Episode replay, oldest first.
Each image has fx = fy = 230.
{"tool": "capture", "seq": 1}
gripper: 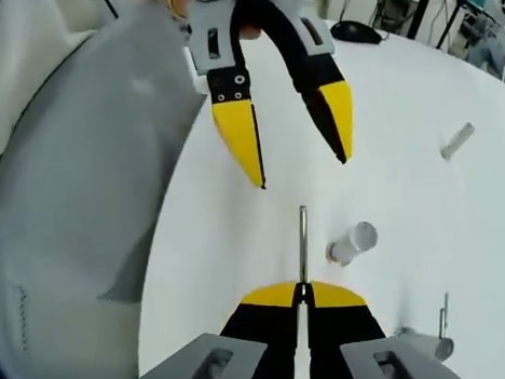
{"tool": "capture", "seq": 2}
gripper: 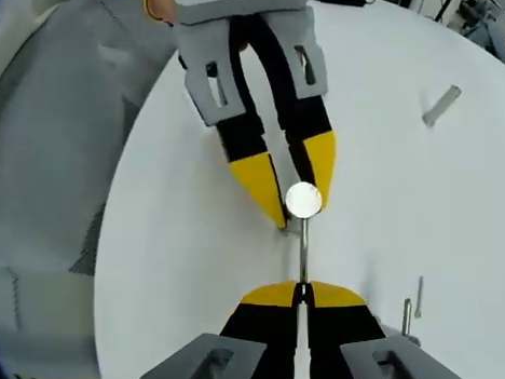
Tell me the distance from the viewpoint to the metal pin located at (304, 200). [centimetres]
~11.8 cm.
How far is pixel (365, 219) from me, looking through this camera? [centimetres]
~17.3 cm.
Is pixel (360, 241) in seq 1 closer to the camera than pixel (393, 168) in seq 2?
Yes.
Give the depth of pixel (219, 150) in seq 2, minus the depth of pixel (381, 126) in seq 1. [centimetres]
-4.4 cm.
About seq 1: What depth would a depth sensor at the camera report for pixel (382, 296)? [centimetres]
~16.4 cm.
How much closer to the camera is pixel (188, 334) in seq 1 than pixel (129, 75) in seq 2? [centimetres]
6.0 cm.
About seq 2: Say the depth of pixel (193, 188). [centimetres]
~19.2 cm.
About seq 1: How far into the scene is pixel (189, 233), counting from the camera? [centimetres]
~21.0 cm.
